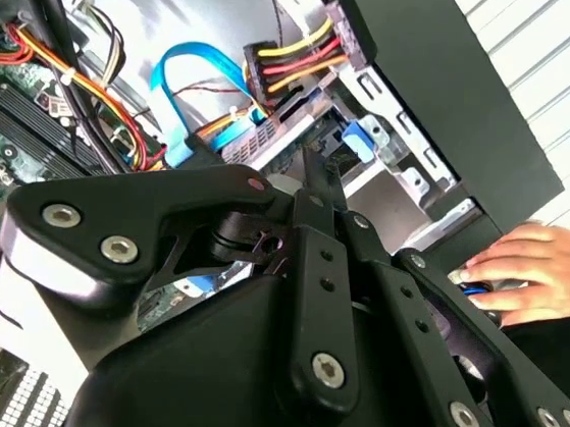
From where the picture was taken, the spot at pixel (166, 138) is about 12.7 centimetres away.
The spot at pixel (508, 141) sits 17.2 centimetres from the camera.
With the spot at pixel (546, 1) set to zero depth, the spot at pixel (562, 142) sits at 6.3 centimetres.
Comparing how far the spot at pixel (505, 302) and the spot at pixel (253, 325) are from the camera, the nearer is the spot at pixel (253, 325).
